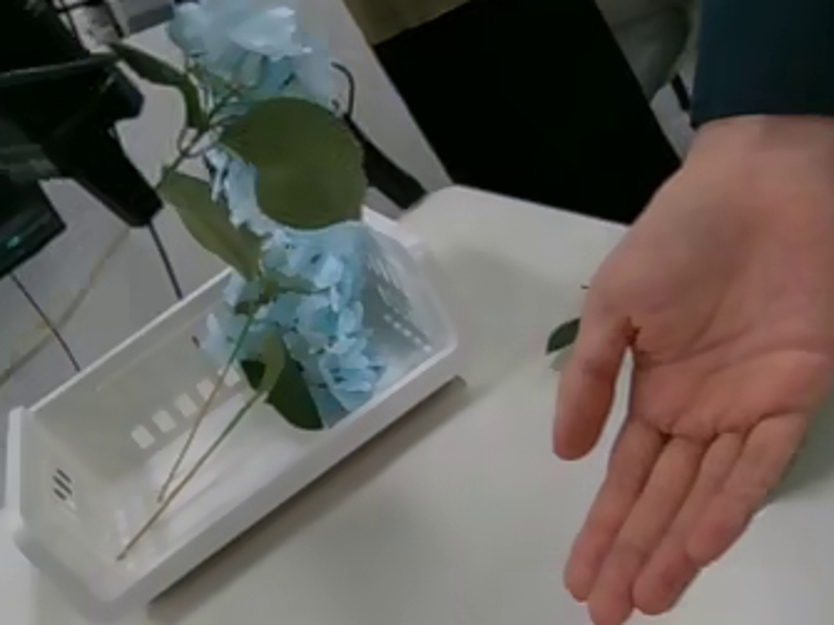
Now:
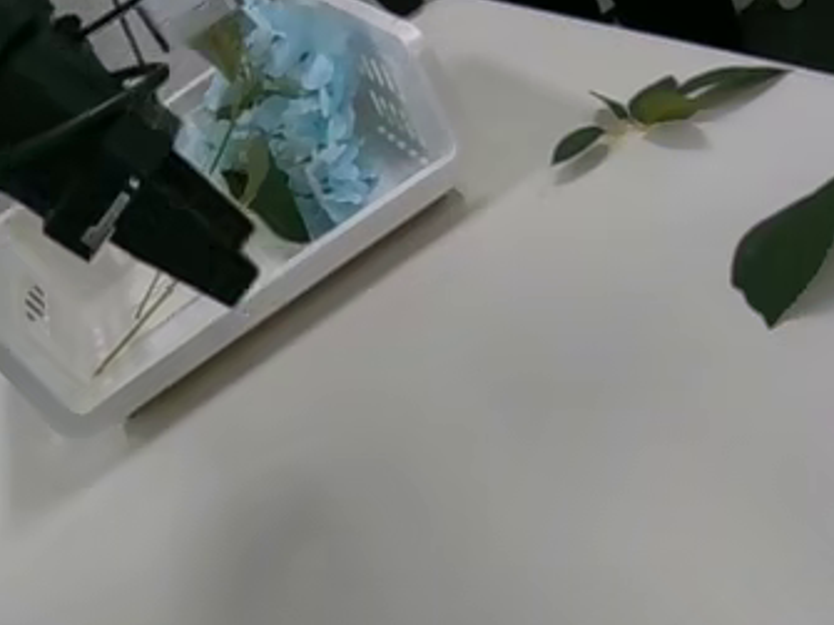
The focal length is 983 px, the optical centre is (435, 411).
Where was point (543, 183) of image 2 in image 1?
[540, 370]
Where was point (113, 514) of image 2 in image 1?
out of view
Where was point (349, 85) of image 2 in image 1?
[357, 282]
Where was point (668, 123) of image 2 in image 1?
hidden
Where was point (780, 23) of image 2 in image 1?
hidden
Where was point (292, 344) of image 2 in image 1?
[307, 527]
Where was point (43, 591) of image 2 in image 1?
out of view
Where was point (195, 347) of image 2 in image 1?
[216, 532]
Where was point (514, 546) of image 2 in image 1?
out of view
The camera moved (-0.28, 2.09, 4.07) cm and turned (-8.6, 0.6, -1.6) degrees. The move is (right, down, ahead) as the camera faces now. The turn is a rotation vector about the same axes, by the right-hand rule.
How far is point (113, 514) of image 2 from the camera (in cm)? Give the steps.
Same point in image 1: out of view, so can't triangulate
Depth by eye ≈ 64.3 cm
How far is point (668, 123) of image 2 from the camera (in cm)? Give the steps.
Same point in image 1: hidden, so can't triangulate
Depth by eye ≈ 65.8 cm
